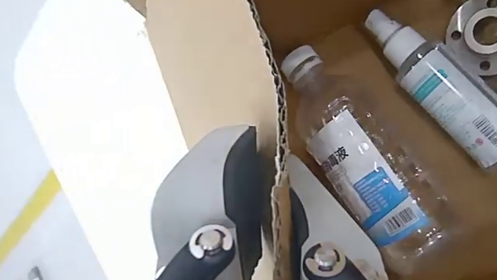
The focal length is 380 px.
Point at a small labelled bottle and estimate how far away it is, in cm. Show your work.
Position in the image: (487, 127)
Opposite edges: (423, 107), (462, 68)
Size in pixels = sqrt((462 - 423)**2 + (107 - 68)**2) = 55 px
Real size ~ 3.4 cm
Distance from the camera = focal length * real size / size in pixels = 380 * 3.4 / 55 = 23.5 cm
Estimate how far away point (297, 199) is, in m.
0.10
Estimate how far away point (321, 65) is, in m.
0.28
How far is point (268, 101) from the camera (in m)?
0.11
